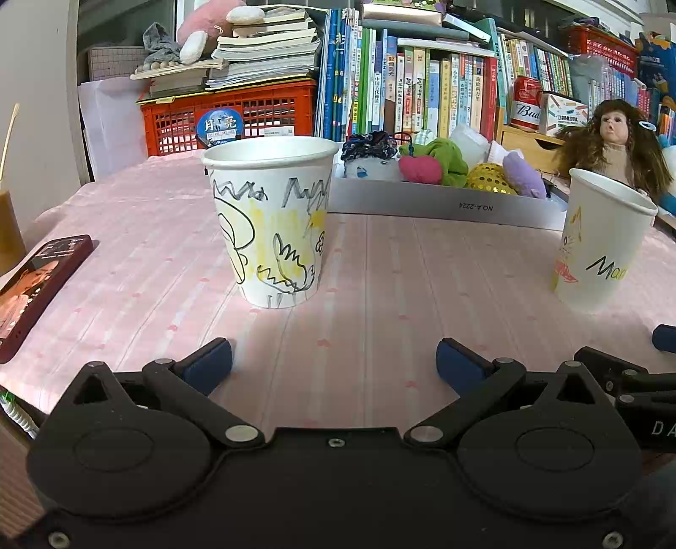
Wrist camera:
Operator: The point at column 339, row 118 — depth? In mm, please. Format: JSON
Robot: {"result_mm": 560}
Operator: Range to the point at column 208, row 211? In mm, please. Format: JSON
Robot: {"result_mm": 312}
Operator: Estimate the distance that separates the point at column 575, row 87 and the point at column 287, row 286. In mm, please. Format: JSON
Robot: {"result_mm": 793}
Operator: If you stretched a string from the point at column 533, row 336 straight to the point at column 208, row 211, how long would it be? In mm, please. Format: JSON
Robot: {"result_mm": 312}
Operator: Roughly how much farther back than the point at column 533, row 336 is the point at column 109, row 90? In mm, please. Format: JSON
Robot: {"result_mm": 266}
